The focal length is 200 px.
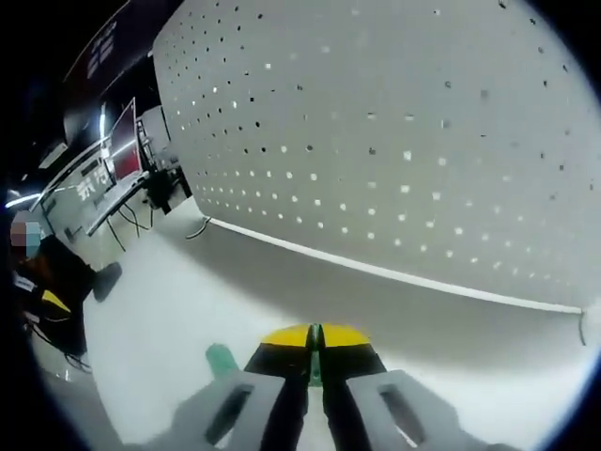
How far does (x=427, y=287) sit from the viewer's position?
0.175 m

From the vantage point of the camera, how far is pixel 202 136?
0.672ft

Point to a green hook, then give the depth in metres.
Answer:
(222, 360), 0.139 metres

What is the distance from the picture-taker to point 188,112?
0.616ft

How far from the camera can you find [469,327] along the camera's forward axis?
128 mm

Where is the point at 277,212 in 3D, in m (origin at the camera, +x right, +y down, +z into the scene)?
(-0.040, -0.020, 0.223)

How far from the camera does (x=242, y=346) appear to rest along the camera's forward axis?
0.156 meters

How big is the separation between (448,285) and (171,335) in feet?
1.019

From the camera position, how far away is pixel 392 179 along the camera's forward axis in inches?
5.24

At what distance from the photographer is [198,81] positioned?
14.9 centimetres

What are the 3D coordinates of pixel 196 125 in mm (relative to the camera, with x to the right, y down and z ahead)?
(-148, -135, 196)

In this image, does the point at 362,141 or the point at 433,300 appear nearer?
the point at 362,141

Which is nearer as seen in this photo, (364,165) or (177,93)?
(364,165)

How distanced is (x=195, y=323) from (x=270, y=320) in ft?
0.301

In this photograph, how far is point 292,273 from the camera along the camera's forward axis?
221 millimetres

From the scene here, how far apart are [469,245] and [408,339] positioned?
0.095m

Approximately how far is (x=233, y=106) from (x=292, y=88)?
0.072 m

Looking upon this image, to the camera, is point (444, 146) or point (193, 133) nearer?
point (444, 146)
